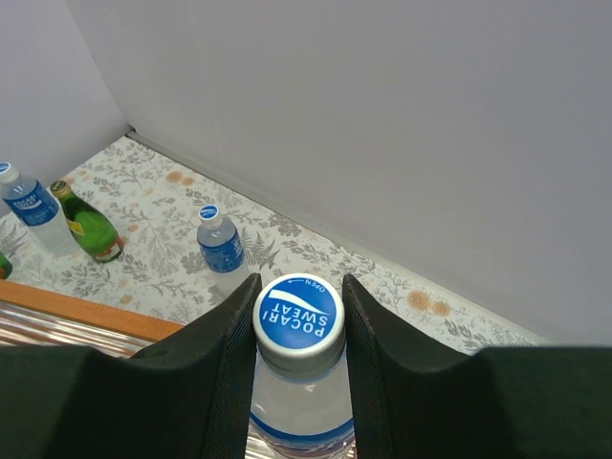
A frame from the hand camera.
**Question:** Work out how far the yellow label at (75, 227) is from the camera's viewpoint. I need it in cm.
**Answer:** 65.4 cm, roughly.

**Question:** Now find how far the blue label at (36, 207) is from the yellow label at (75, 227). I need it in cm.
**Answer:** 7.8 cm

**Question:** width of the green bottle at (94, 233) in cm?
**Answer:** I'd estimate 5.7 cm.

